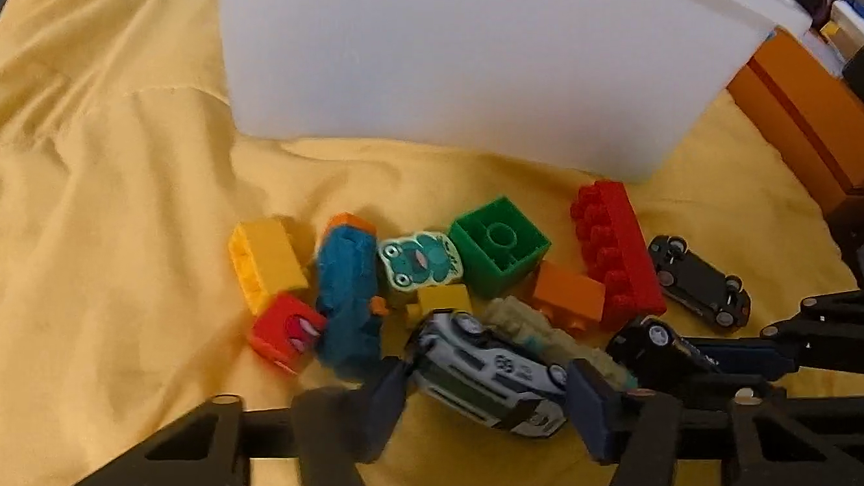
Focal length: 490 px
- From this view, does the white toy car @ (492, 373) appear narrower than 4.1 centimeters?
- yep
- The white plastic bin @ (459, 14) needs to end up where the yellow cloth @ (109, 188) is; how far left/right, up/down and forward/back should it go by the camera's axes? Measure in cm. A rough figure will do.
- left 15 centimeters, down 6 centimeters, back 1 centimeter
- If the white toy car @ (492, 373) were picked up and set down at the yellow cloth @ (109, 188), which way would it have moved across the image: left or right?
- left
- Tell me whether the white toy car @ (492, 373) needs to go down or up in the image to reach the yellow cloth @ (109, 188).
- up
